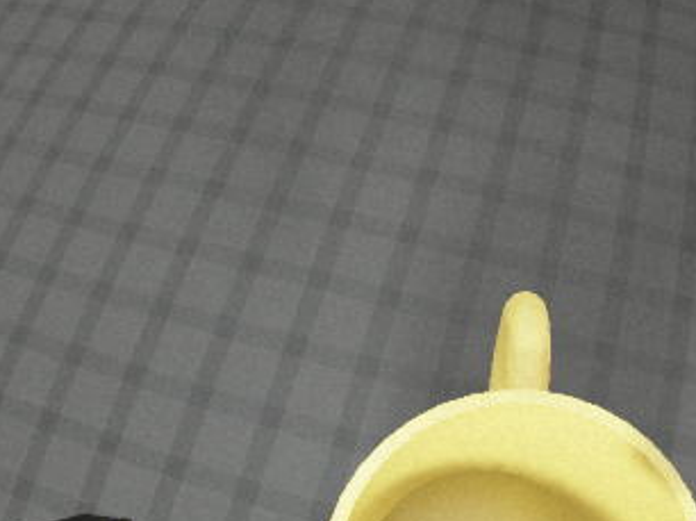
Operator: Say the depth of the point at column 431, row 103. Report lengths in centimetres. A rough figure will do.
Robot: 29 cm.
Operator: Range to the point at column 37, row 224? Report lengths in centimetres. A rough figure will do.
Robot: 28 cm.
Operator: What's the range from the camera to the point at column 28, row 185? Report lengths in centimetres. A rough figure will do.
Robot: 29 cm.
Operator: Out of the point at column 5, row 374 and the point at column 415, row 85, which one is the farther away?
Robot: The point at column 415, row 85.
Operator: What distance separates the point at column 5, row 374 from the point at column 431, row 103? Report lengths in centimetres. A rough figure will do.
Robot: 19 cm.
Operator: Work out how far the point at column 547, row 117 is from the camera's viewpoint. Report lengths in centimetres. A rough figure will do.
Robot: 28 cm.
